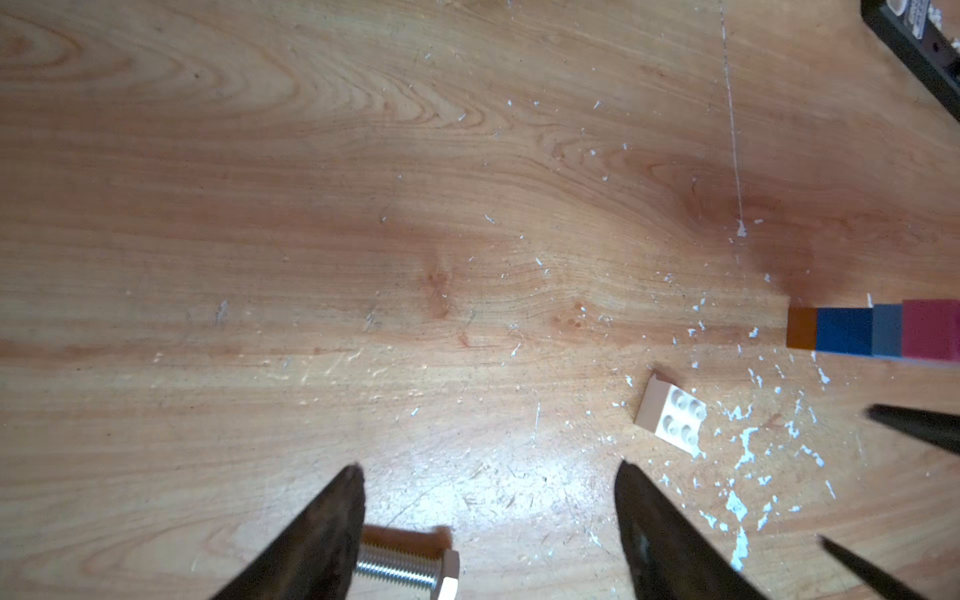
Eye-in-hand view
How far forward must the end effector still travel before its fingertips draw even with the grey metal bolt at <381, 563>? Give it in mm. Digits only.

30

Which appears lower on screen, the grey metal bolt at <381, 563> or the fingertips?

The grey metal bolt at <381, 563>.

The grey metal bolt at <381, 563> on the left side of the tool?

Yes.

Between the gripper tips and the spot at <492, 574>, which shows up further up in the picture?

The gripper tips.

